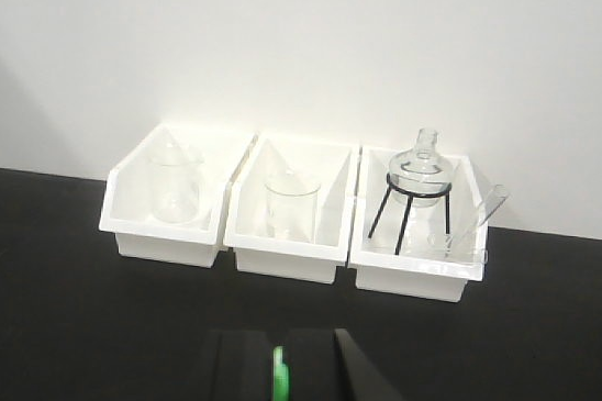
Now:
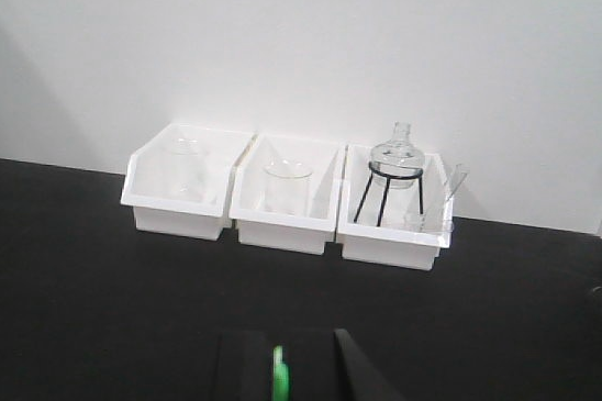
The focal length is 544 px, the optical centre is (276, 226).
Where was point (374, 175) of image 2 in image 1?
[393, 190]
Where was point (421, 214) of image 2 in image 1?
[447, 235]
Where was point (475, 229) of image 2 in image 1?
[510, 243]
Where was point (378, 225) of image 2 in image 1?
[397, 251]
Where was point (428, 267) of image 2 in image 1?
[456, 298]
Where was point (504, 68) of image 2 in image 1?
[548, 58]
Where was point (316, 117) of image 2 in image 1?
[325, 116]
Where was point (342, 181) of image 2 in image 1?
[355, 199]
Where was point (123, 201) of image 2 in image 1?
[102, 227]
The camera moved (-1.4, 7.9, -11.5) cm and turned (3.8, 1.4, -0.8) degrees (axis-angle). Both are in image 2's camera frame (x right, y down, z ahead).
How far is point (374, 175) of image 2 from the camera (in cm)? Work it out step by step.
Same point in image 1: (393, 190)
Lens distortion: small
Without the rotation = (393, 190) rotated by (-3.8, -1.4, 0.8) degrees = (379, 228)
Shift in y = 228 - 175 = 53 px
Pixels from centre = 228 - 226 = 2 px
Depth = (focal length * move down - pixels from centre * move ahead) / shift = (544 * 7.9 - 2 * (-11.5)) / 53 = (4297.6 - (-23)) / 53 = 4320.6 / 53 = 81.5 cm
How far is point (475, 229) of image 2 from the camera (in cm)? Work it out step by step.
Same point in image 1: (510, 243)
Lens distortion: small
Without the rotation = (510, 243) rotated by (-3.8, -1.4, 0.8) degrees = (495, 282)
Shift in y = 282 - 229 = 53 px
Pixels from centre = 282 - 226 = 56 px
Depth = (focal length * move down - pixels from centre * move ahead) / shift = (544 * 7.9 - 56 * (-11.5)) / 53 = (4297.6 - (-644)) / 53 = 4941.6 / 53 = 93.2 cm
